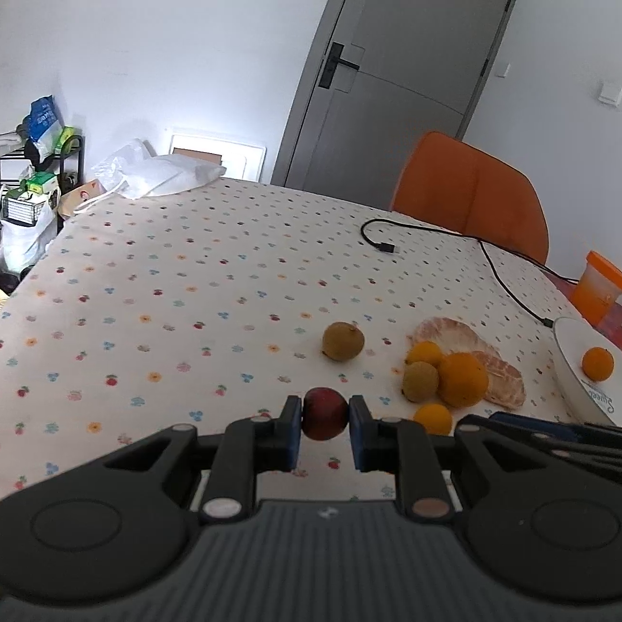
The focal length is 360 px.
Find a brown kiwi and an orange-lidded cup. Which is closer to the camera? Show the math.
Brown kiwi: pixel (343, 339), depth ≈ 23.0 cm
Orange-lidded cup: pixel (601, 283), depth ≈ 46.8 cm
Depths: 23.0 < 46.8
Closer: brown kiwi
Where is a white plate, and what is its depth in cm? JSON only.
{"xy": [617, 400], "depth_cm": 30.9}
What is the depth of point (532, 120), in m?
1.133
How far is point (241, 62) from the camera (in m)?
1.247
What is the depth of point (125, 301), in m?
0.218
